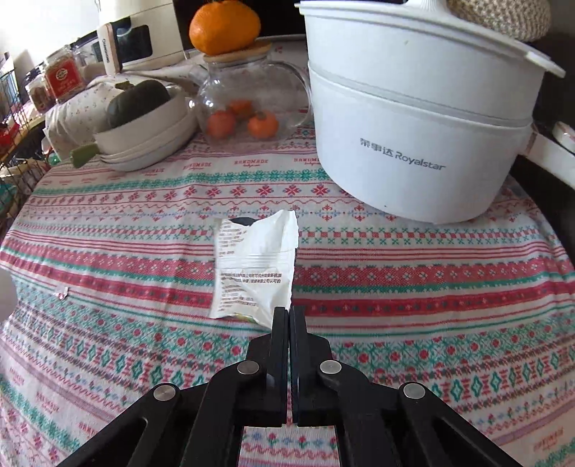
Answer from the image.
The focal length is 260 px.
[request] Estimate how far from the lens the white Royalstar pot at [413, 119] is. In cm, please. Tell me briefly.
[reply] It's 14.8 centimeters away.
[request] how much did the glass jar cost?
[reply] I can't tell its price from a photo.
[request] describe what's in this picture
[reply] A black gripper reaches over a table with a striped, patterned cloth towards a small white printed packet or slip, with a big white lidded appliance, a glass jar, stacked bowls and other kitchen items behind it.
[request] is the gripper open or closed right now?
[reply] It looks closed, with its fingertips together.
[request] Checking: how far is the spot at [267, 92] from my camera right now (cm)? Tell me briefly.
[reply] Depth: 28.2 centimeters.
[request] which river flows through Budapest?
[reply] The Danube
